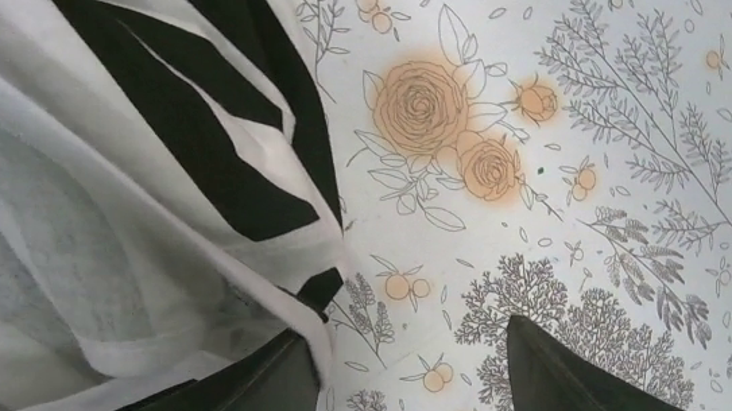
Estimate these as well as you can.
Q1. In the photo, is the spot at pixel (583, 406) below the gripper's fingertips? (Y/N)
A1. Y.

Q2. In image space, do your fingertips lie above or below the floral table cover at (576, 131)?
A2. The fingertips appear below the floral table cover at (576, 131) in the image.

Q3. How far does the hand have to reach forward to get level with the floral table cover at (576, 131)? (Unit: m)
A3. 0.127 metres ahead.

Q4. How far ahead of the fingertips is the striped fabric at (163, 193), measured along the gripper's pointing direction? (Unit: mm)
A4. Around 8 millimetres to go.

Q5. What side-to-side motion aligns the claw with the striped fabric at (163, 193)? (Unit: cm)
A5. For the striped fabric at (163, 193): 5.8 centimetres to the left.

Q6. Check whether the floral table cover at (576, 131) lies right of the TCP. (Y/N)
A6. Y

